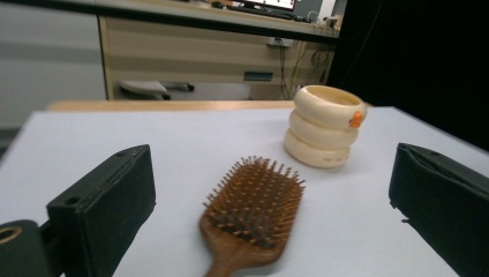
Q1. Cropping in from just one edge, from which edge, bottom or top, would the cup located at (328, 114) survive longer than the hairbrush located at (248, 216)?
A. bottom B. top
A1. A. bottom

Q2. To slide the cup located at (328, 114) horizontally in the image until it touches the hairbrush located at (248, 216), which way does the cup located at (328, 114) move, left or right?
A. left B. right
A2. A. left

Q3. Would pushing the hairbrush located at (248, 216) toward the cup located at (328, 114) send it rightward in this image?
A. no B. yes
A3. B. yes

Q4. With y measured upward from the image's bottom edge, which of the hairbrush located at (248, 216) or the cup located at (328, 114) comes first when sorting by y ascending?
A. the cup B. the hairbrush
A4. B. the hairbrush

